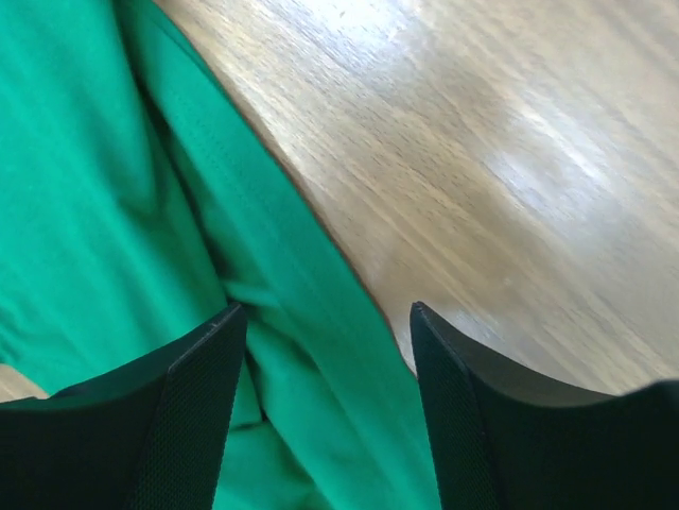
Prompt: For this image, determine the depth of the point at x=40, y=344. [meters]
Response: 0.239

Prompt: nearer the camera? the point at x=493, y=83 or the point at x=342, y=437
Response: point at x=493, y=83

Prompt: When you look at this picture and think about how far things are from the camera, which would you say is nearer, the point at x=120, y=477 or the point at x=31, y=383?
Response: point at x=120, y=477

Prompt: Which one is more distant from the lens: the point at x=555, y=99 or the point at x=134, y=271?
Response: point at x=134, y=271

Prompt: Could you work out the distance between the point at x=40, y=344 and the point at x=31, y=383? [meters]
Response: 0.035

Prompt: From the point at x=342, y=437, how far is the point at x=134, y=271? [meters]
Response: 0.116

